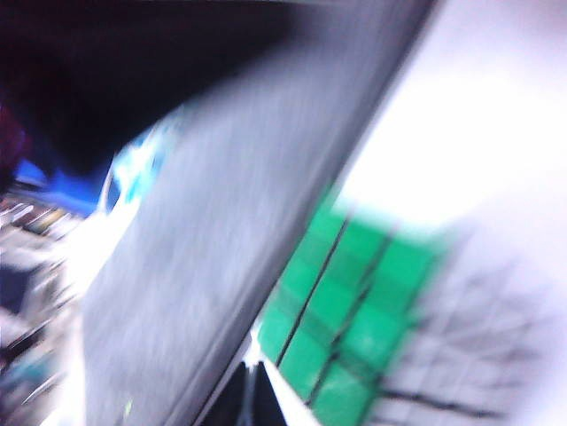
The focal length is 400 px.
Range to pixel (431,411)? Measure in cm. It's 14.5cm away.
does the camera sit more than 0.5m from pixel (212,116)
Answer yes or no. No.
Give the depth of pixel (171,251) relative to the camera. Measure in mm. Roughly 344mm.
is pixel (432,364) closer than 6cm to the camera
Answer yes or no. No.
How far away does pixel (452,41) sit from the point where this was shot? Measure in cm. 20.9cm or so.
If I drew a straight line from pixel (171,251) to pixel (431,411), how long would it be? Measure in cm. Best guess: 25.3cm.
